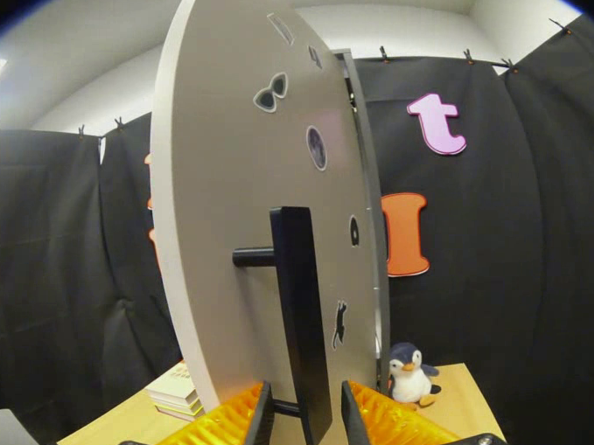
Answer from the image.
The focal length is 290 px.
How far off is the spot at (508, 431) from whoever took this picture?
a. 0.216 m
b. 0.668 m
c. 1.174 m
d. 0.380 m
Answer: b. 0.668 m
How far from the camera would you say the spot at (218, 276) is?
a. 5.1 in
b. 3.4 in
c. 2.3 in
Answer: a. 5.1 in
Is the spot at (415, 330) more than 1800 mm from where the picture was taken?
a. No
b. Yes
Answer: a. No
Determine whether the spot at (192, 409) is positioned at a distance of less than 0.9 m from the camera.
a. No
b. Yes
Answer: b. Yes
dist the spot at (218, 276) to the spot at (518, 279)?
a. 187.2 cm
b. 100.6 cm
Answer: b. 100.6 cm
